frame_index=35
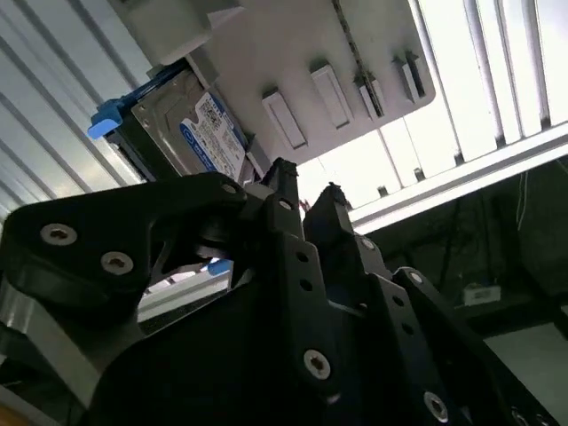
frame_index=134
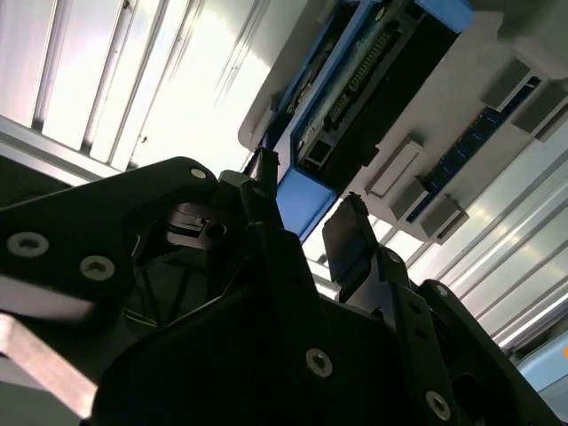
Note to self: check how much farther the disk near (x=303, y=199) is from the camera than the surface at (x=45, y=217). 71 millimetres
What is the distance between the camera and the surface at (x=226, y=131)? 290 millimetres
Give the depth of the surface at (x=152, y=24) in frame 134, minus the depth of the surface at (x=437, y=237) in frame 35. -1136 millimetres
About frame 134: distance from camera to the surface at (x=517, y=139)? 285 millimetres
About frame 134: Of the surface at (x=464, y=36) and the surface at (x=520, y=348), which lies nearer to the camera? the surface at (x=464, y=36)
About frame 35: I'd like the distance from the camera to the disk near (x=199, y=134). 233 millimetres
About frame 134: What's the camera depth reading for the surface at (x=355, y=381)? 71 millimetres
